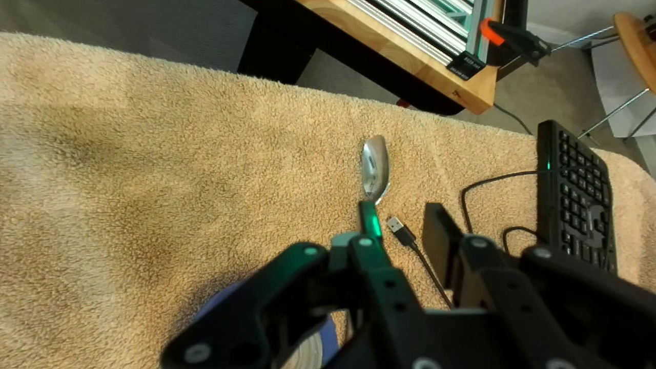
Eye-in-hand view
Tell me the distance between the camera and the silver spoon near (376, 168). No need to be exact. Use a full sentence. Seen from the camera, the silver spoon near (376, 168) lies at a depth of 0.37 meters.
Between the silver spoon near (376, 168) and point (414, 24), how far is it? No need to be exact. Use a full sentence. The segment joining point (414, 24) and the silver spoon near (376, 168) has a length of 0.23 meters.
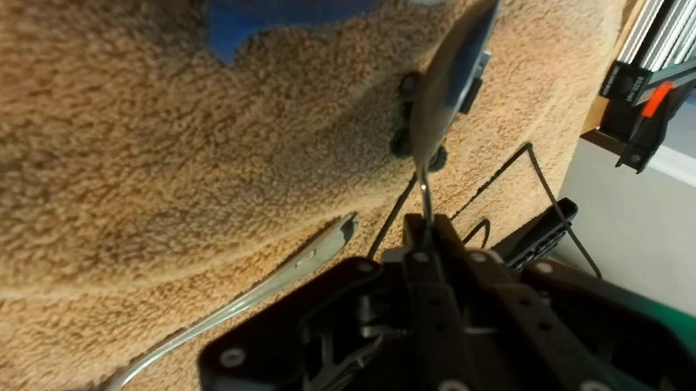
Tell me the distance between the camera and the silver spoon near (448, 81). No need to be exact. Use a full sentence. Seen from the camera, the silver spoon near (448, 81) lies at a depth of 0.14 meters.
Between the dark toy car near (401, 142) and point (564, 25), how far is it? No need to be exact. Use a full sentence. The segment joining point (564, 25) and the dark toy car near (401, 142) has a length of 0.13 meters.
